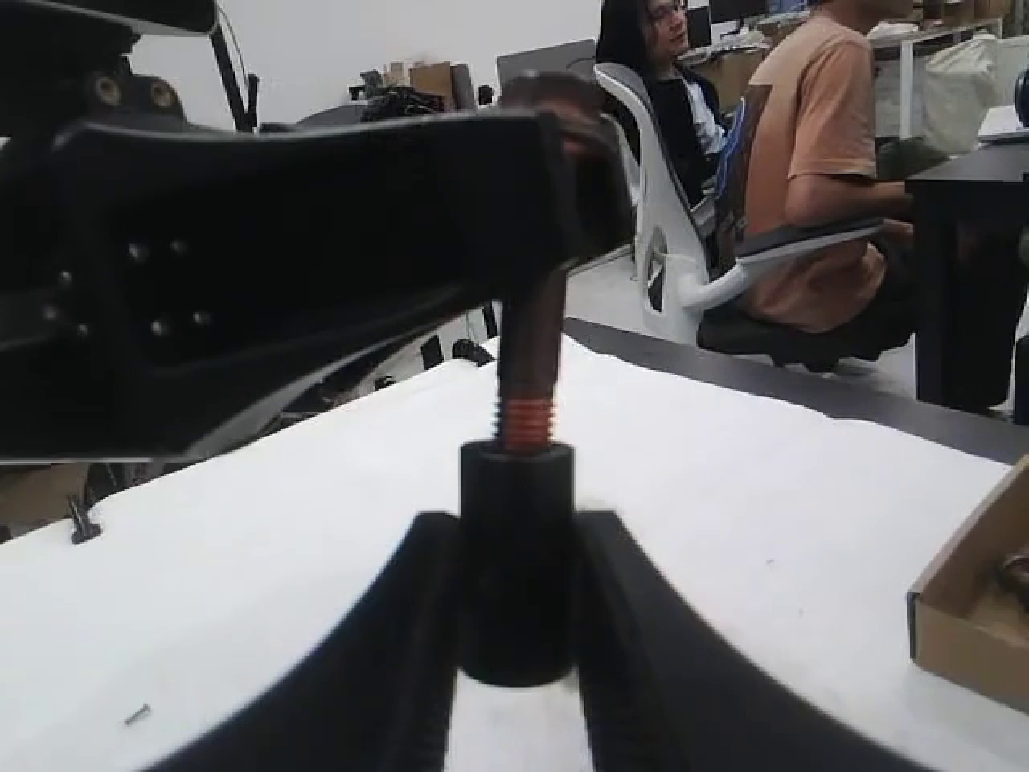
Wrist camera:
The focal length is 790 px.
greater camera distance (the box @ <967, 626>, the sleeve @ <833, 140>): the sleeve
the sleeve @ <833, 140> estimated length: 215 millimeters
